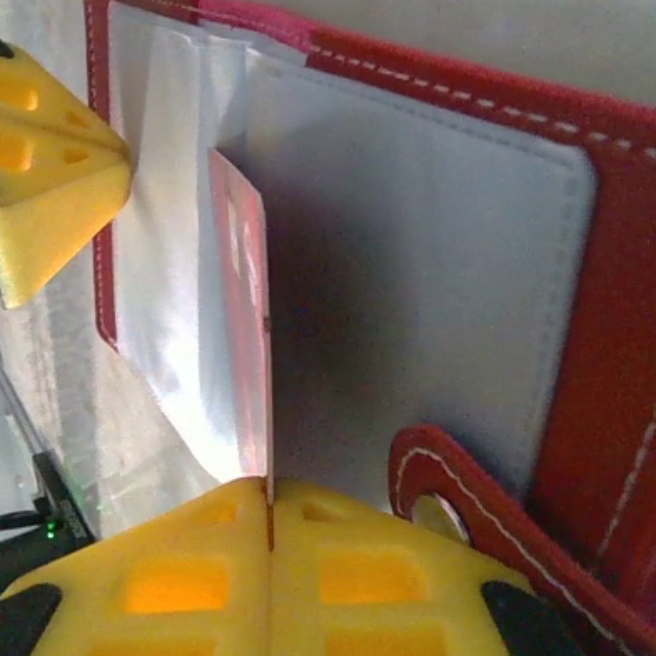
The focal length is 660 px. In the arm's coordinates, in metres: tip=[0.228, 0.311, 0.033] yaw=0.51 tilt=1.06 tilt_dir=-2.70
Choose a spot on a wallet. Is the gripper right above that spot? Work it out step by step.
Wallet: pixel (526, 267)
Spot straight below the gripper: (369, 471)
Error right in the image ≈ 0.021 m
Error up in the image ≈ 0.042 m
Image right, in the arm's axes = (cos(yaw), sin(yaw)) = (cos(0.51), sin(0.51)) = (0.873, 0.488)
Image up, in the arm's axes = (-sin(yaw), cos(yaw)) = (-0.488, 0.873)
Move = error right · image right + error up · image up = 0.021 · (0.873, 0.488) + 0.042 · (-0.488, 0.873) = (-0.002, 0.047) m
New position = tip + move = (0.228, 0.311) + (-0.002, 0.047) = (0.226, 0.358) m
Distance to move = √((-0.002)² + 0.047²) = 0.047 m
Lined up (within 0.02 m)? 0.047 ≥ 0.02, so no
